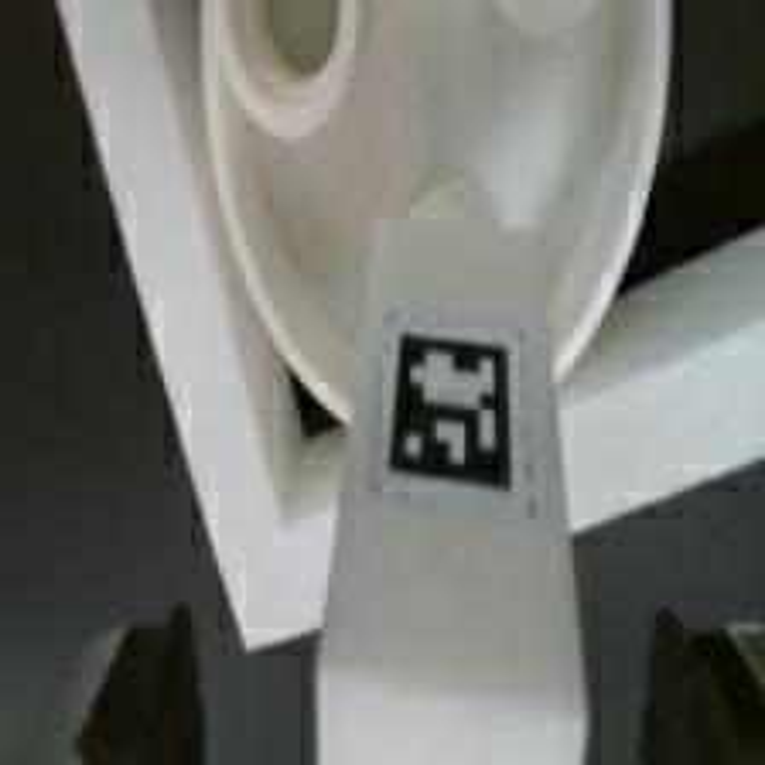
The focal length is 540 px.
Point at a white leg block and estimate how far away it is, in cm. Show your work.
Position in the image: (445, 548)
Edge pixels: (346, 479), (561, 479)
Span in pixels = 561 - 346 = 215 px
Real span ≈ 3.4 cm
Depth = focal length · real span / span in pixels = 540 · 3.4 / 215 = 8.5 cm
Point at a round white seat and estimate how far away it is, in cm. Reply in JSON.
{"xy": [548, 172], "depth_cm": 14.0}
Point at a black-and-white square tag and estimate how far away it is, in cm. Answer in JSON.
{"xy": [445, 411], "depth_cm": 9.3}
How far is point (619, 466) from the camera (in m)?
0.136
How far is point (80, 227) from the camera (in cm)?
16.5
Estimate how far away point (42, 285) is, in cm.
17.0
